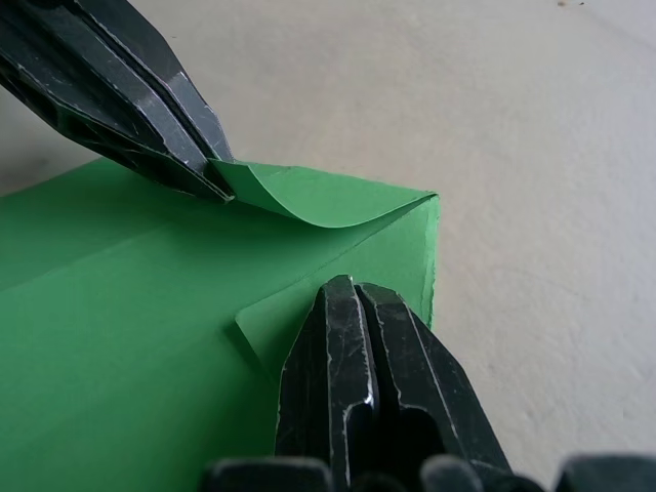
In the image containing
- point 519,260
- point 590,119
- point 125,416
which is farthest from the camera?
point 590,119

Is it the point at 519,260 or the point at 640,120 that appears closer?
the point at 519,260

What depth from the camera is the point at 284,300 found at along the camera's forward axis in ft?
0.327

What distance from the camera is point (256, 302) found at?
0.099 m

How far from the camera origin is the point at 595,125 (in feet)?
0.442

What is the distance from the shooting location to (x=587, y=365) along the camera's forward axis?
0.094 metres

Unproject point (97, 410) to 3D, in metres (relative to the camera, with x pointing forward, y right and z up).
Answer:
(0.087, -0.050, -0.036)

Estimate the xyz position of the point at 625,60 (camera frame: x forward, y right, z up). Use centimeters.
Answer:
(15.3, 11.5, 7.1)

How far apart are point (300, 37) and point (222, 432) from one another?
0.140 m

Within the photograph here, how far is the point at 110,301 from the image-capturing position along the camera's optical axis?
0.326ft

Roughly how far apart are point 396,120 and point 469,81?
1.41 inches

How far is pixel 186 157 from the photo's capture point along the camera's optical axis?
3.75 inches

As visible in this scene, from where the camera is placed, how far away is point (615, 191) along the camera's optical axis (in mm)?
121

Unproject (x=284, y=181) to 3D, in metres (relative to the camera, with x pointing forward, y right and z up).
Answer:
(0.118, -0.013, 0.018)

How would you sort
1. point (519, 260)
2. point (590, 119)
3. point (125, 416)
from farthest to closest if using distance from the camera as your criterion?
point (590, 119) → point (519, 260) → point (125, 416)

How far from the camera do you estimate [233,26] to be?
157mm

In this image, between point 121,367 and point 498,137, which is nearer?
point 121,367

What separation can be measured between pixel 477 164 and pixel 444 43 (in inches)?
2.44

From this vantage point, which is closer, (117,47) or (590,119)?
(117,47)

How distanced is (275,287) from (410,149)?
6.3 cm

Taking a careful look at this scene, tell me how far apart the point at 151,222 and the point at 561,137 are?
0.429 ft

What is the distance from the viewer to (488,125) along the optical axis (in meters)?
0.134

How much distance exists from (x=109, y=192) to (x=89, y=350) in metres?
0.046
